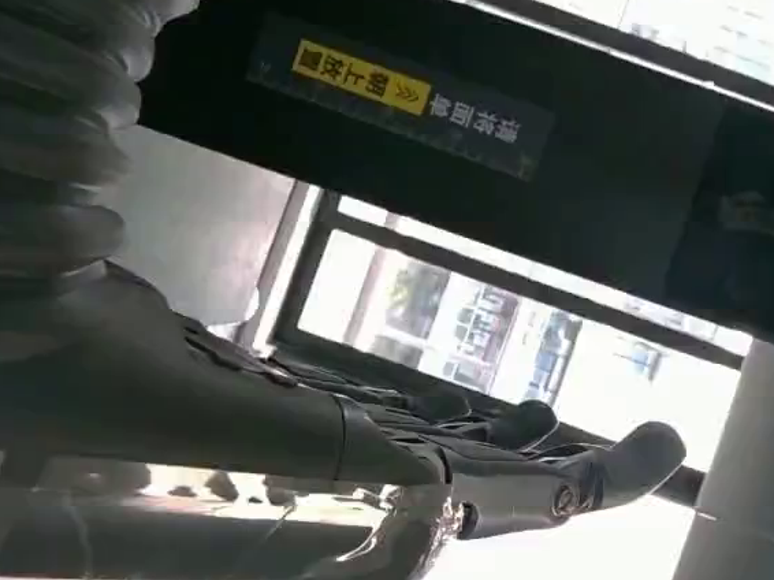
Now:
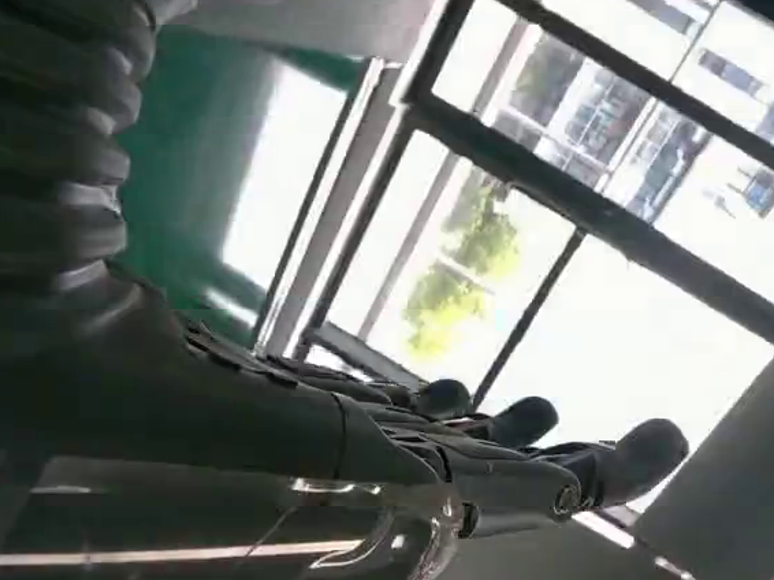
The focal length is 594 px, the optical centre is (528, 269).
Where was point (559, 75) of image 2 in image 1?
[433, 284]
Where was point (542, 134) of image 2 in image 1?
[423, 347]
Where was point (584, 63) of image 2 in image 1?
[450, 273]
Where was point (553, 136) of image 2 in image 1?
[435, 345]
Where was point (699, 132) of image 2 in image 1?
[571, 316]
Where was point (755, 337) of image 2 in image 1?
[676, 501]
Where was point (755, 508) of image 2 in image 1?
out of view
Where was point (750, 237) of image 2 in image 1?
[642, 402]
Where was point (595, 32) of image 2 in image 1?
[454, 246]
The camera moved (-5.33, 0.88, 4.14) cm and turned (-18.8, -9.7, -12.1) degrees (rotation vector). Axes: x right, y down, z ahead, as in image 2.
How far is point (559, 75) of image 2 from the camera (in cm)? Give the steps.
Match in image 1: (433, 284)
Lens distortion: small
Corrected for the turn = (433, 284) rotated by (18.8, 9.7, 12.1) degrees = (553, 75)
Shift in x = 553 − 559 = -6 px, too small to triangulate
Depth by eye ≈ 257.3 cm
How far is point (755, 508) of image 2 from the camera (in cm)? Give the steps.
Match in image 1: out of view, so can't triangulate
Depth by eye ≈ 251.4 cm
